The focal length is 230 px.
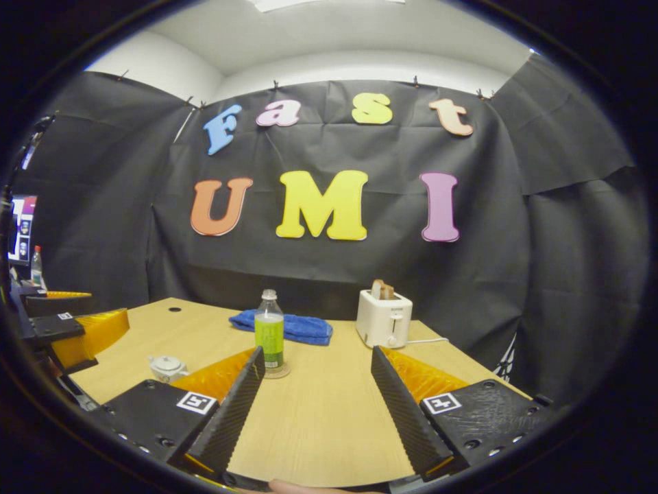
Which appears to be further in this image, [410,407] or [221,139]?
[221,139]

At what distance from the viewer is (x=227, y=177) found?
950mm

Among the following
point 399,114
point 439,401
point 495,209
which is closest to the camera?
point 439,401

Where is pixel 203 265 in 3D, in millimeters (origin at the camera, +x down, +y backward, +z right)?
(93, -900, -580)

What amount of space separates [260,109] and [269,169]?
0.519 meters

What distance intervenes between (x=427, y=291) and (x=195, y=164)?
1.366 metres

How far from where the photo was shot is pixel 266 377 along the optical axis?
0.369 metres

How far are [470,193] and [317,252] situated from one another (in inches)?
26.43

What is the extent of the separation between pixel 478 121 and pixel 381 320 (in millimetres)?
1121

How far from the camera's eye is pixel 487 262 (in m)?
0.680

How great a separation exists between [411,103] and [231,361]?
1.261 meters

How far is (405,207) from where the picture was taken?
0.772 metres

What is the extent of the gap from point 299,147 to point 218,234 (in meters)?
0.581

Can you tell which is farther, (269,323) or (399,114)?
(399,114)

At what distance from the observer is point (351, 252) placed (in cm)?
80.8

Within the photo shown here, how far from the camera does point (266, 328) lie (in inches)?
15.49

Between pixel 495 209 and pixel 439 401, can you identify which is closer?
pixel 439 401

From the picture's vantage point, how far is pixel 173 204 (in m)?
0.963

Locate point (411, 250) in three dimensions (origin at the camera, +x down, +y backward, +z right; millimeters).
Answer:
(12, -759, 300)

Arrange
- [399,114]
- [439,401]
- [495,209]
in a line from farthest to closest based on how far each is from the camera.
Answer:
[399,114] > [495,209] > [439,401]

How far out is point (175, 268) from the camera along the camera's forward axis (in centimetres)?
93.6

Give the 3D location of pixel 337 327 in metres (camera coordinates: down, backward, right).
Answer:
(0.329, -0.746, 0.033)

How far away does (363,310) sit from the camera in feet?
2.170
